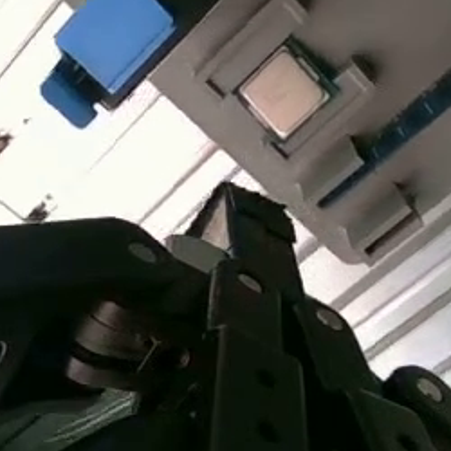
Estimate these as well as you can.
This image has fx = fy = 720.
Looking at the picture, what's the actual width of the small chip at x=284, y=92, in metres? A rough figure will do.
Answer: 0.03
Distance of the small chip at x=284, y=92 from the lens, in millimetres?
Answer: 336
